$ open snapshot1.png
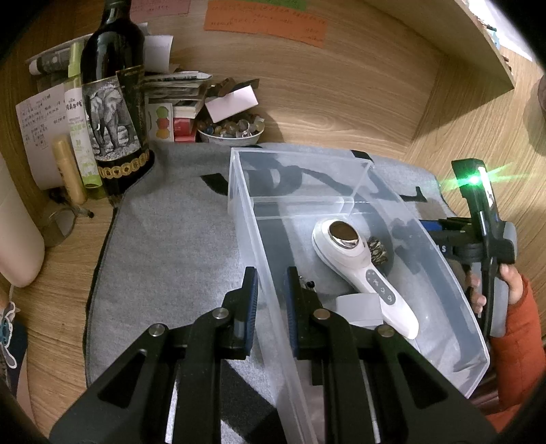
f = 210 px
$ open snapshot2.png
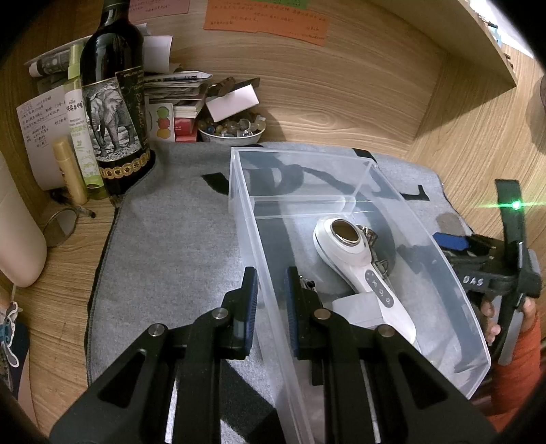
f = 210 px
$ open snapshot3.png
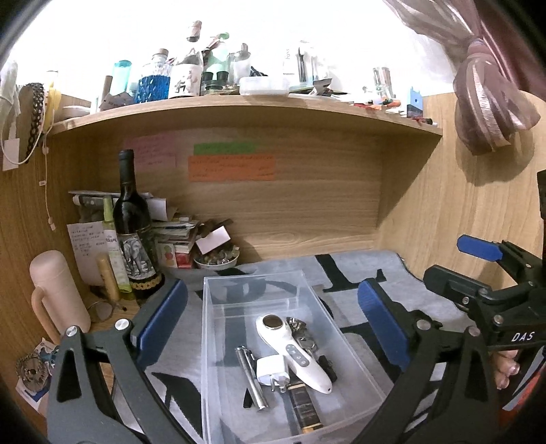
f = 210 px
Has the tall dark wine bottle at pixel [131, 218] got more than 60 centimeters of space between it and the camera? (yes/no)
No.

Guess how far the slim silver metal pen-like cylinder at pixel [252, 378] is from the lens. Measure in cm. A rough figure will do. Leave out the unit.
20

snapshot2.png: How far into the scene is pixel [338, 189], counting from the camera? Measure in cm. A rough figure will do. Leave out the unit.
24

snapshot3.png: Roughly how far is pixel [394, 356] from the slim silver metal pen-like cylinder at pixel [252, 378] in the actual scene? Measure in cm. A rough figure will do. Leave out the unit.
21

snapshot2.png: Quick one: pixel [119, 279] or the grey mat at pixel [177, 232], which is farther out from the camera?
grey mat at pixel [177, 232]

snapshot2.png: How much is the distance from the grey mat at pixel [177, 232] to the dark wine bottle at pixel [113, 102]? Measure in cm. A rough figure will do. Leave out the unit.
14

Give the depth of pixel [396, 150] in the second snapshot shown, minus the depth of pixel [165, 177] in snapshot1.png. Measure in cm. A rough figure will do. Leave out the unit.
23

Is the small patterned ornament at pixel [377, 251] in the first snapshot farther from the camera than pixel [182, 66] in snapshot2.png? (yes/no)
No.

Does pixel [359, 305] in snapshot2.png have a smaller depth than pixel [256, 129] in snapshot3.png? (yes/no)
Yes.

